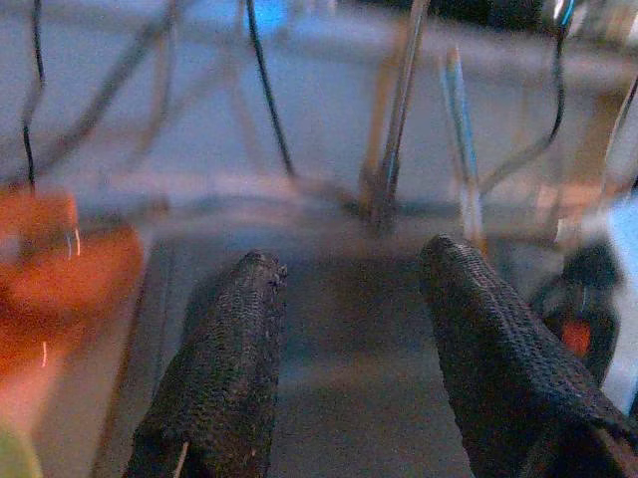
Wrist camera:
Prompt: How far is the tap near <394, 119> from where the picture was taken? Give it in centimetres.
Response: 45.9 cm

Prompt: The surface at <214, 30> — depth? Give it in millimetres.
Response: 397 mm

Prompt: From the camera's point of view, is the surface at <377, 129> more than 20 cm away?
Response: yes

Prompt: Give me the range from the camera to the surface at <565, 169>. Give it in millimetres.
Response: 622 mm

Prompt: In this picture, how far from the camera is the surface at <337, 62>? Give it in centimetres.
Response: 45.0 cm

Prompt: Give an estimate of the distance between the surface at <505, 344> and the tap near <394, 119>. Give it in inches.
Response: 16.8 in

